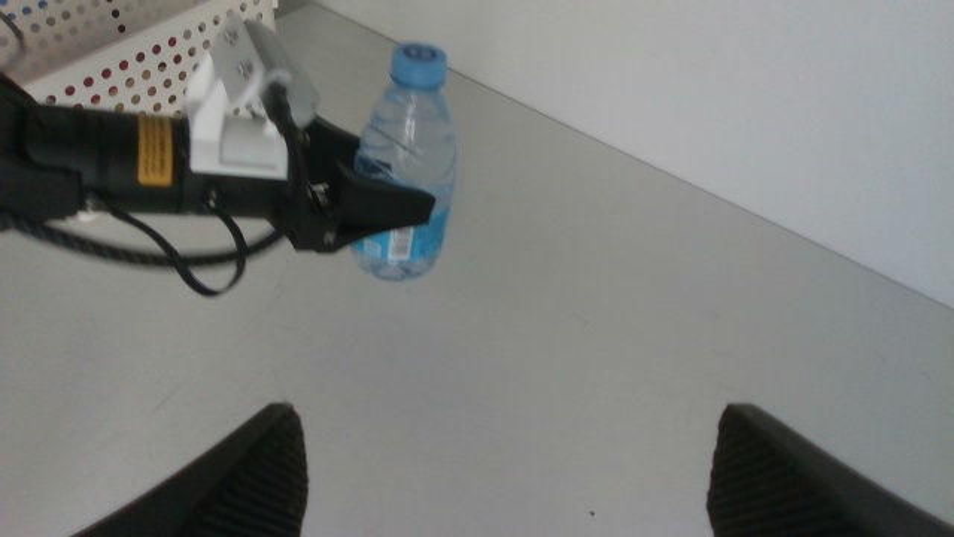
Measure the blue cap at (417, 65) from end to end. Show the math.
True span ≈ 3.1 cm
Edge pixels: (393, 63), (446, 68)
Apparent span = √((446 - 393)² + (68 - 63)²) = 53 px
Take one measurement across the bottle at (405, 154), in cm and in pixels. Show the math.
True span ≈ 15.8 cm
Edge pixels: (401, 280), (409, 44)
Apparent span = √((409 - 401)² + (280 - 44)²) = 236 px
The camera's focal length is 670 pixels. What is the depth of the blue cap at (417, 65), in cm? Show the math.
Distance = focal length · true span / apparent span = 670 · 3.1 / 53 = 39.2 cm
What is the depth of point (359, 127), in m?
0.704
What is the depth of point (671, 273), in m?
0.583
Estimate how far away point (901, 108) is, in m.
0.497
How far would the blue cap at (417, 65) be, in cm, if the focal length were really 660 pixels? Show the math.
Distance = focal length · true span / apparent span = 660 · 3.1 / 53 = 38.6 cm
